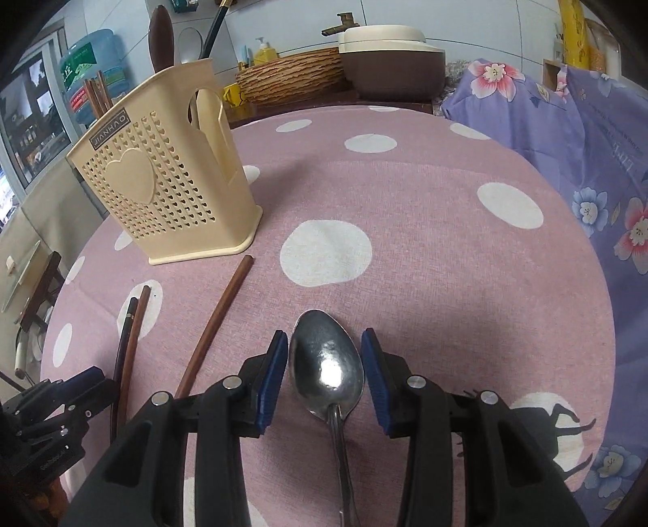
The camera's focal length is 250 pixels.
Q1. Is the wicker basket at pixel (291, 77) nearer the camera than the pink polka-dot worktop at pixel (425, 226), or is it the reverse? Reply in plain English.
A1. Between the wicker basket at pixel (291, 77) and the pink polka-dot worktop at pixel (425, 226), the lens is nearest to the pink polka-dot worktop.

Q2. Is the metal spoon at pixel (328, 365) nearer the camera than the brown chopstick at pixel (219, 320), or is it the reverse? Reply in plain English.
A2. Between the metal spoon at pixel (328, 365) and the brown chopstick at pixel (219, 320), the lens is nearest to the metal spoon.

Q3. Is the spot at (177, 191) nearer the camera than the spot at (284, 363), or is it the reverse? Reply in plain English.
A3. Between the spot at (177, 191) and the spot at (284, 363), the lens is nearest to the spot at (284, 363).

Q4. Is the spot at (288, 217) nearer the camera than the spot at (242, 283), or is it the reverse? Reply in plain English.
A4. Between the spot at (288, 217) and the spot at (242, 283), the lens is nearest to the spot at (242, 283).

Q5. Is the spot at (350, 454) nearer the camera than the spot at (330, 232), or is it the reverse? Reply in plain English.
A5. Between the spot at (350, 454) and the spot at (330, 232), the lens is nearest to the spot at (350, 454).

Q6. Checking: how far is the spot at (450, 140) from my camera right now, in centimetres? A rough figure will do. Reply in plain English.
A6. The depth at the spot at (450, 140) is 27 cm.

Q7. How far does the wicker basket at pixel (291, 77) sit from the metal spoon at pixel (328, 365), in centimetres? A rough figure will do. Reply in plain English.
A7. The estimated distance from the wicker basket at pixel (291, 77) to the metal spoon at pixel (328, 365) is 66 cm.

